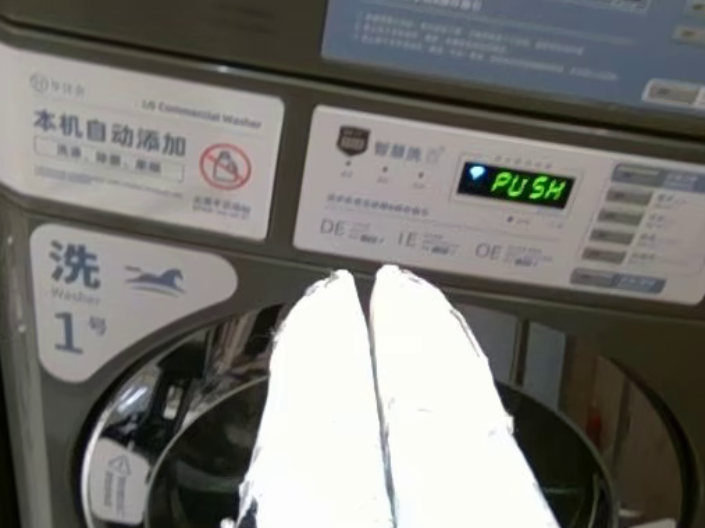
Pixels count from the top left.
The range from the camera to the point at (231, 139) is 0.567 meters.
The z-distance from the camera to the point at (498, 168) is 0.571 meters.
The distance from the camera to the point at (633, 496) exceeds that to the point at (638, 327) by 0.126 meters.
